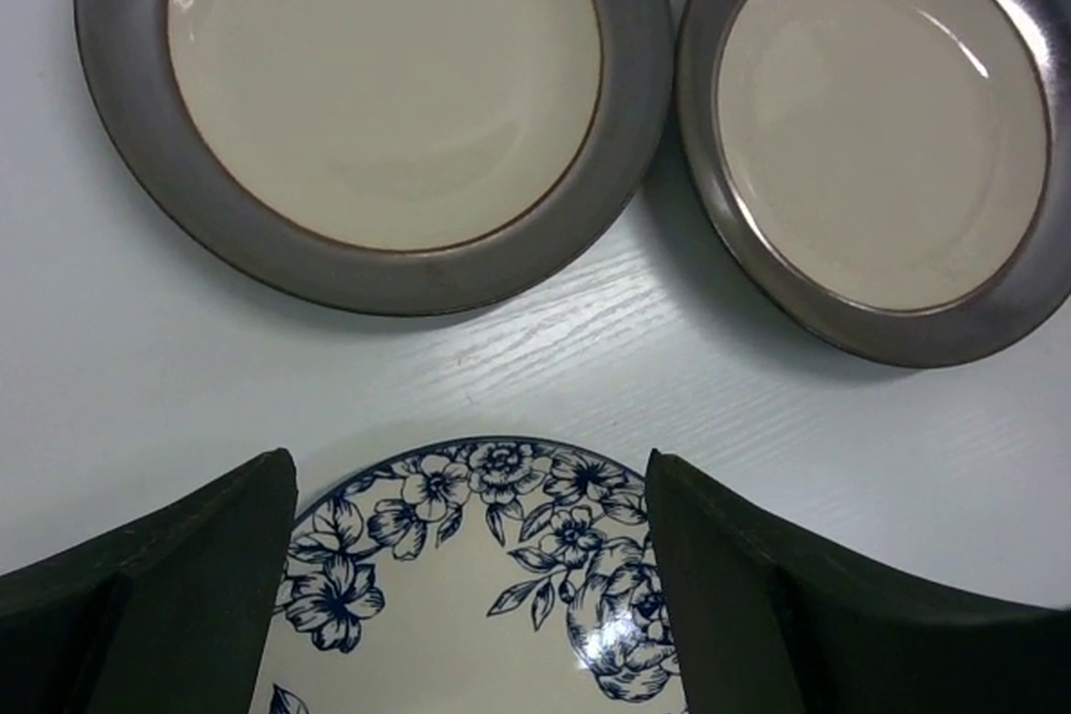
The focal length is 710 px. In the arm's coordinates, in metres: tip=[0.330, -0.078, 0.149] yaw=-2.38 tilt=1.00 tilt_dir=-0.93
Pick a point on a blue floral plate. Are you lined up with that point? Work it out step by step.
Blue floral plate: pixel (470, 655)
Spot straight below the gripper: (426, 468)
Error right in the picture ≈ 0.019 m
Error up in the picture ≈ -0.074 m
Picture right, in the arm's axes = (cos(yaw), sin(yaw)) = (cos(-2.38), sin(-2.38)) = (-0.724, -0.690)
Picture up, in the arm's axes = (-sin(yaw), cos(yaw)) = (0.690, -0.724)
Move = error right × picture right + error up × picture up = 0.019 × (-0.724, -0.690) + (-0.074) × (0.690, -0.724) = (-0.065, 0.040) m
New position = tip + move = (0.330, -0.078) + (-0.065, 0.040) = (0.265, -0.038) m
Length of the move = √((-0.065)² + 0.040²) = 0.076 m
Lined up (within 0.02 m)? 0.076 ≥ 0.02, so no
